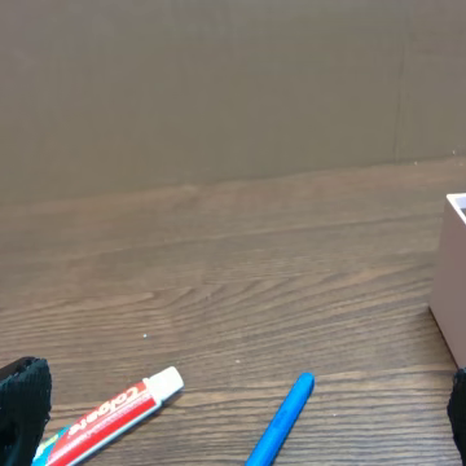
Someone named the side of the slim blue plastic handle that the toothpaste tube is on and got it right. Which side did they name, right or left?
Left.

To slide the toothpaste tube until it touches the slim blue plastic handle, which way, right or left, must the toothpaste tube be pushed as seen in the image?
Right.

